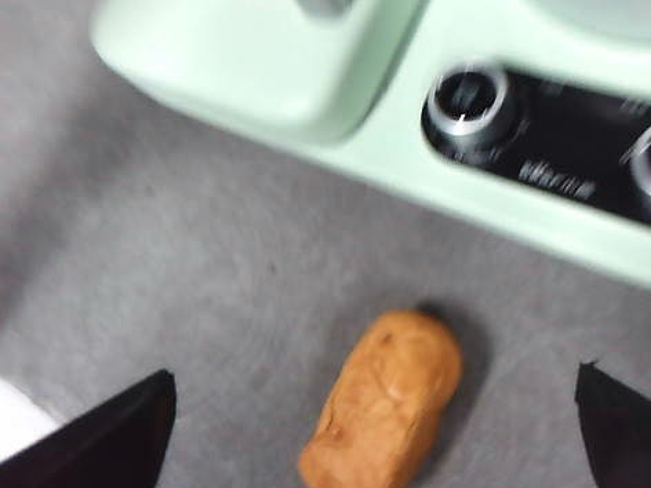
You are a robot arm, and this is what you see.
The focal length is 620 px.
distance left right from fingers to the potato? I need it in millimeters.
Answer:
From here, 3 mm right.
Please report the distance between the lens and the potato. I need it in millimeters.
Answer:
Around 264 mm.
